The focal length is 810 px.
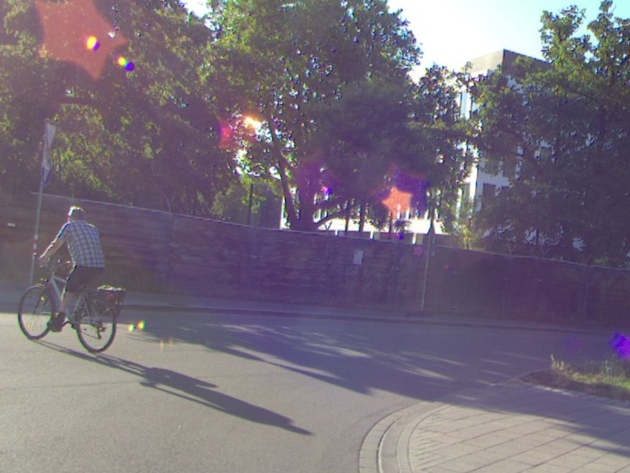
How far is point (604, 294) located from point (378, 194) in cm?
1106

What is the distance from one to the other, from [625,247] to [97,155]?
68.8 ft

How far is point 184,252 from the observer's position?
78.3 ft

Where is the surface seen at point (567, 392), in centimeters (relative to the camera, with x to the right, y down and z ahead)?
(386, 231, 1191)

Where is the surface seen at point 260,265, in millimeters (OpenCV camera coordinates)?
(-1527, 845, 24802)

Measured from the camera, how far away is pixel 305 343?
15369 mm

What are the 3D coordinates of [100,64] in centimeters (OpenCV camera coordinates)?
(-507, -400, 2149)

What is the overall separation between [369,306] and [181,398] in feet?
59.1

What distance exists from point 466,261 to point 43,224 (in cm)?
1347

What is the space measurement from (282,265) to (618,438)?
1748cm

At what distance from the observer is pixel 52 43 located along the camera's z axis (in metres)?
20.9

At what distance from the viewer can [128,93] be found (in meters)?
24.1

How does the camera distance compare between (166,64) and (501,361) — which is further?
(166,64)

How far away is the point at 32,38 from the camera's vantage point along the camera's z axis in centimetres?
2105

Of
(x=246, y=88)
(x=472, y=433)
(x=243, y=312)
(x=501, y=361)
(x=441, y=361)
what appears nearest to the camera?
(x=472, y=433)

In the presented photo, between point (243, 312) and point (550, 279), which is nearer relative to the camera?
point (243, 312)

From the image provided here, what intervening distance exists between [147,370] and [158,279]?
1336 cm

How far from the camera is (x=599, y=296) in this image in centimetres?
3091

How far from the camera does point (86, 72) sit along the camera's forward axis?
2125cm

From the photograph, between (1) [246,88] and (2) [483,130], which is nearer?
(2) [483,130]

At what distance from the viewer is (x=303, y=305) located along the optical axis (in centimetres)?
2506

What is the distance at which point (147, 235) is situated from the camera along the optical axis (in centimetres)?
2341

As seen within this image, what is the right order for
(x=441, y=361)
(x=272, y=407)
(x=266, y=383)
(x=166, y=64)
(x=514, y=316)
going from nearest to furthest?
(x=272, y=407) < (x=266, y=383) < (x=441, y=361) < (x=166, y=64) < (x=514, y=316)
